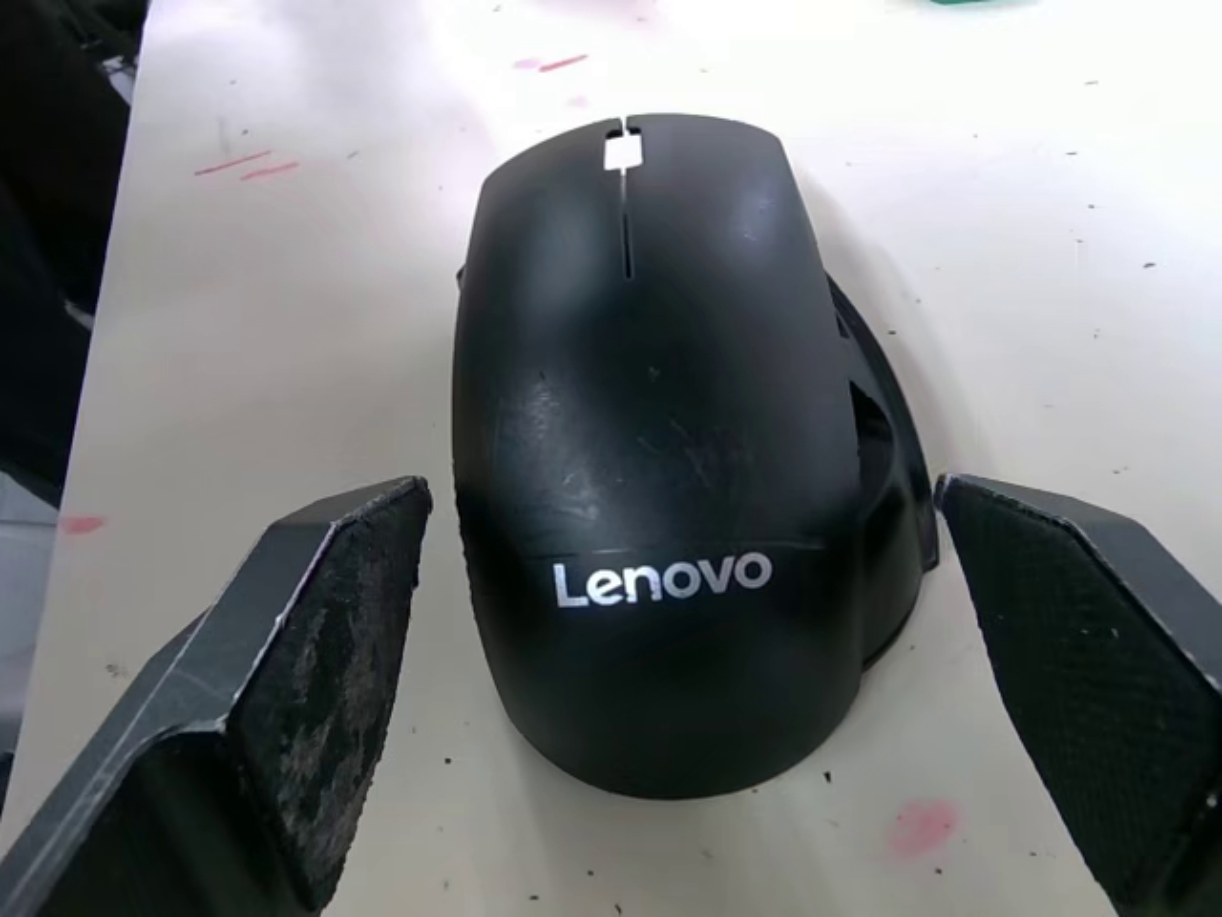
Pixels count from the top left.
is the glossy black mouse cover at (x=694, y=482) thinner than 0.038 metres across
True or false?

False

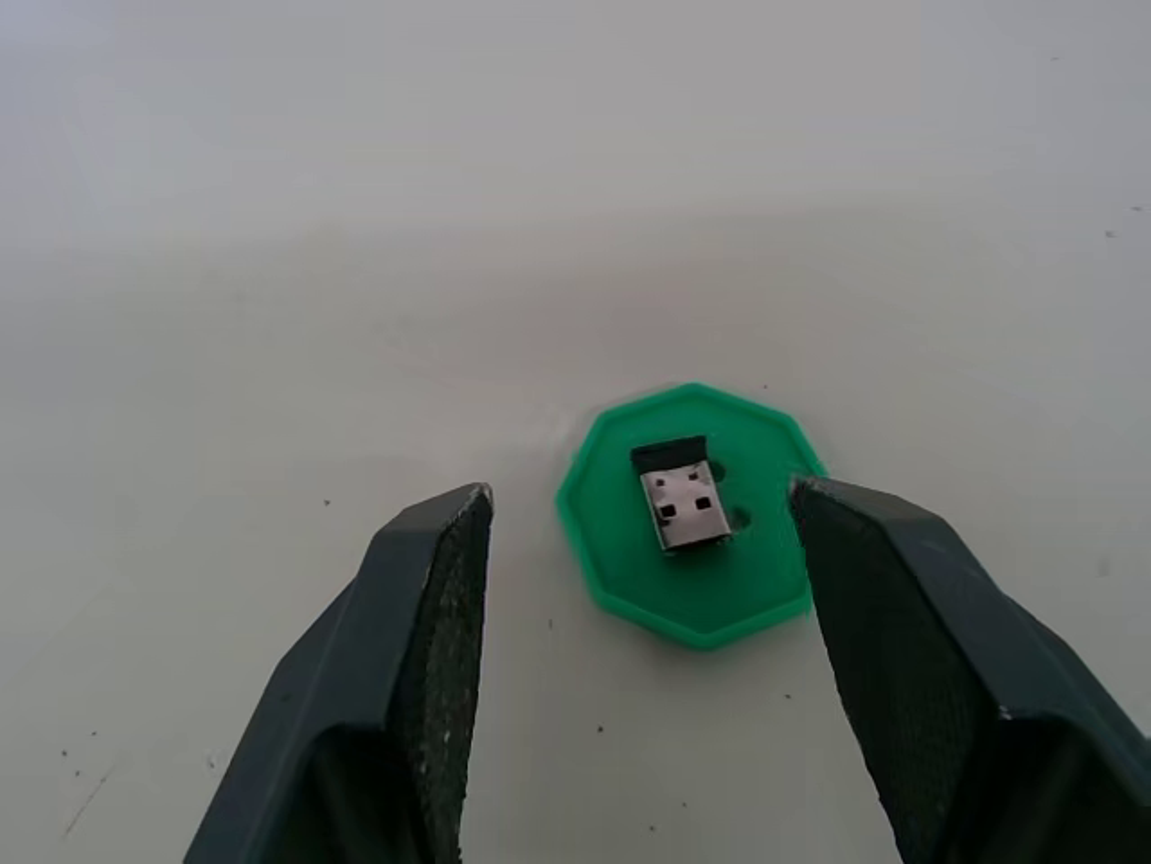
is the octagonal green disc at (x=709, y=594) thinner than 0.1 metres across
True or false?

True

